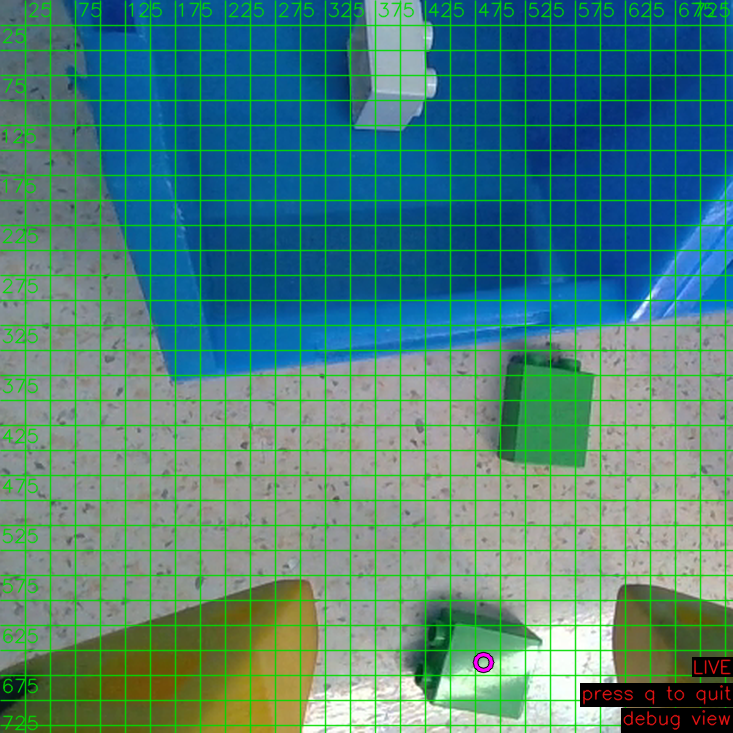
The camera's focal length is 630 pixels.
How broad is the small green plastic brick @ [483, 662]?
Roughly 4.3 cm.
